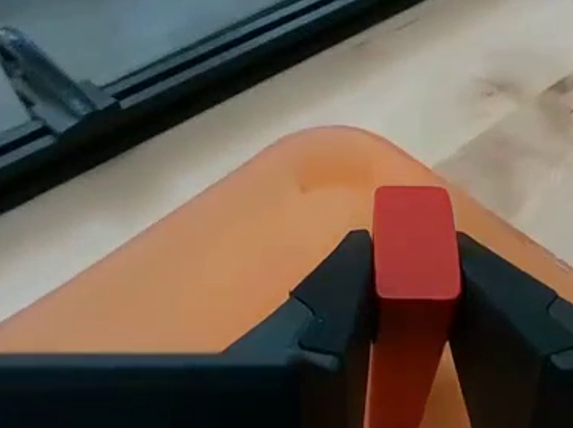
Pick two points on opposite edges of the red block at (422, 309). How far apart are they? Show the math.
Real span ≈ 1.3 cm
Endpoints: (379, 308), (455, 310)
Span in the image = √((455 − 379)² + (310 − 308)²) = 76 px
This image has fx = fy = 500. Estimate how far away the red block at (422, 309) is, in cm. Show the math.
Depth = focal length × real span ÷ span in the image = 500 × 1.3 ÷ 76 = 8.6 cm
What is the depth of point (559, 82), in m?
0.236
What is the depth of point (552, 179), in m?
0.199
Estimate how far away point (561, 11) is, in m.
0.276
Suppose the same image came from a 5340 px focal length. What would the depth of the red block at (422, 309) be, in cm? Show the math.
Depth = focal length × real span ÷ span in the image = 5340 × 1.3 ÷ 76 = 91.3 cm
